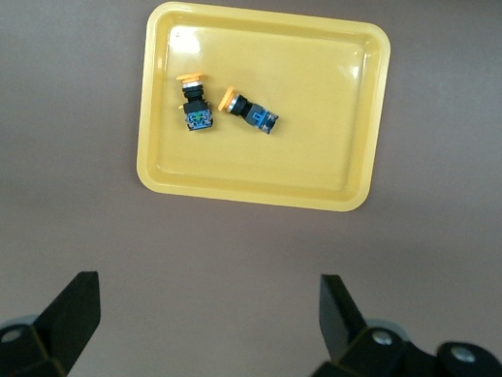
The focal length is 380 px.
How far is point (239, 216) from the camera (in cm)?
57.0
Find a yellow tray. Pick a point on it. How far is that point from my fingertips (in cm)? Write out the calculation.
Where the fingertips would meet: at (213, 282), depth ≈ 16.4 cm
Yellow tray: at (311, 69), depth ≈ 54.5 cm
Forward = object depth − fingertip depth = 54.5 − 16.4 = 38.1 cm
Right of the fingertips ≈ 11.8 cm
Down from the fingertips ≈ -17.1 cm
Total distance = √(forward² + right² + down²) = √(38.1² + 11.8² + (-17.1)²) = 43.4 cm
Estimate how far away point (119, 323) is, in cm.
59.2
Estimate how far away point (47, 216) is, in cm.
57.2
